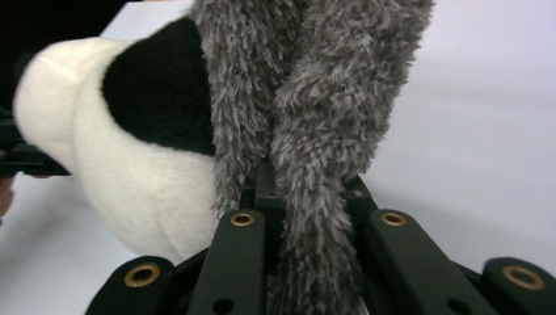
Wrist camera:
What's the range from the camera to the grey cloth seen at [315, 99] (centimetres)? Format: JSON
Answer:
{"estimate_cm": 7.9}
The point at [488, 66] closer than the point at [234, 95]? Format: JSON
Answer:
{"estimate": false}
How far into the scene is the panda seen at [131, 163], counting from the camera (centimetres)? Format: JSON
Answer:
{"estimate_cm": 12.7}
